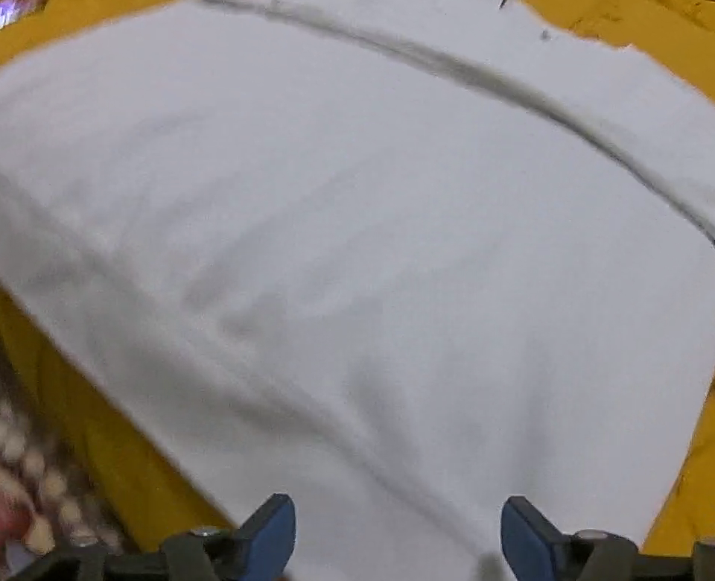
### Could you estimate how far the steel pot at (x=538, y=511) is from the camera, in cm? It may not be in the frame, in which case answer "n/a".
n/a

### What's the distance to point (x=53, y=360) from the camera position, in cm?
24.8

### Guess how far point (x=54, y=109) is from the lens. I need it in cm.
30.2

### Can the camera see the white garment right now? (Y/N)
Y

